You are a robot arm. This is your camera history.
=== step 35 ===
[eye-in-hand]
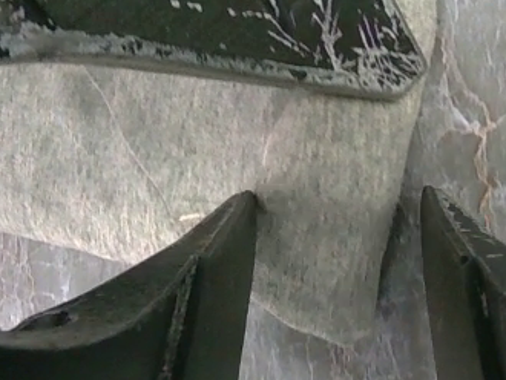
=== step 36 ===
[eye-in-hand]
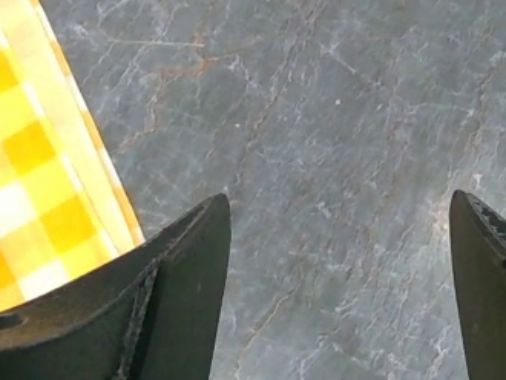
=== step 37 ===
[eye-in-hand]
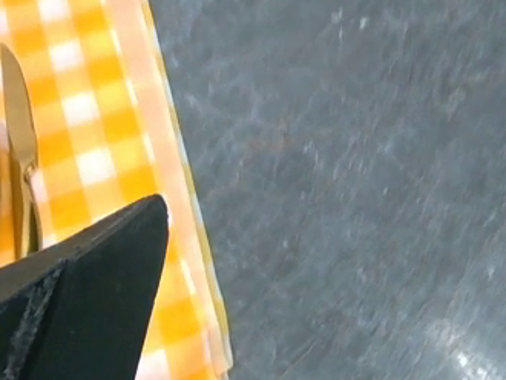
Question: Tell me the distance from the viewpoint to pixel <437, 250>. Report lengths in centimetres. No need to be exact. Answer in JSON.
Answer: {"result_cm": 43}

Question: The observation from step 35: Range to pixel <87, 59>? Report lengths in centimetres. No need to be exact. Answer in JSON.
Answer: {"result_cm": 9}

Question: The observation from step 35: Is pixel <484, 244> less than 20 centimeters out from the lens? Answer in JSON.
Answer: {"result": true}

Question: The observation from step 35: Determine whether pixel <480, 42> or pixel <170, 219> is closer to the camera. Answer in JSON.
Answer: {"result": "pixel <480, 42>"}

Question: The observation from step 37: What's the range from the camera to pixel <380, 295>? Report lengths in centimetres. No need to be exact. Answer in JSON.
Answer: {"result_cm": 43}

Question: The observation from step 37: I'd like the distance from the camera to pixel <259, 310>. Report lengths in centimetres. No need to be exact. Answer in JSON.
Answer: {"result_cm": 43}

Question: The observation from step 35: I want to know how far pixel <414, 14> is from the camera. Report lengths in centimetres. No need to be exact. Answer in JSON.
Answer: {"result_cm": 14}

